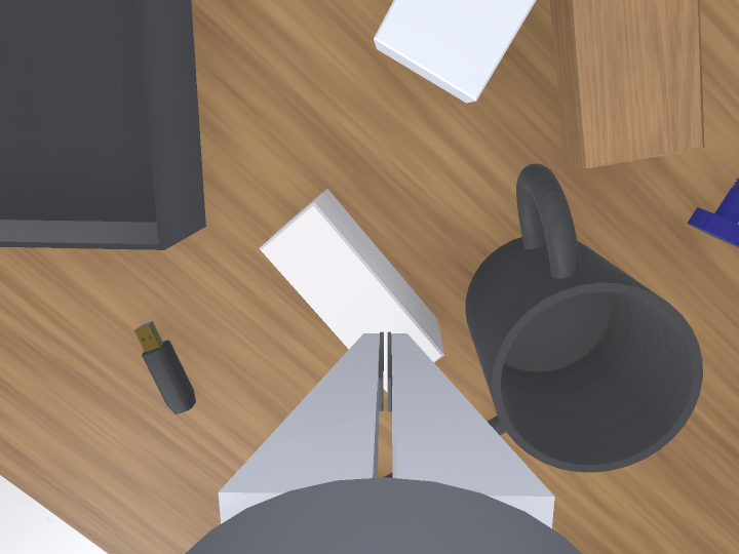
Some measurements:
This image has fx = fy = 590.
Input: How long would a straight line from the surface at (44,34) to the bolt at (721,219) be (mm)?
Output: approx. 294 millimeters
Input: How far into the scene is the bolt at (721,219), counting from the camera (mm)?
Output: approx. 240 millimeters
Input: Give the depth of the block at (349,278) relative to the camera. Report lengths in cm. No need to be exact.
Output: approx. 23 centimeters
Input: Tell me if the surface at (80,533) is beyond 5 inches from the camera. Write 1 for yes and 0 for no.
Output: 1
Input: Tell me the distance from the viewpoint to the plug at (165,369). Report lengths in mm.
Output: approx. 279 millimeters
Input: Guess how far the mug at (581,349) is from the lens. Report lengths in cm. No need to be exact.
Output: approx. 28 centimeters
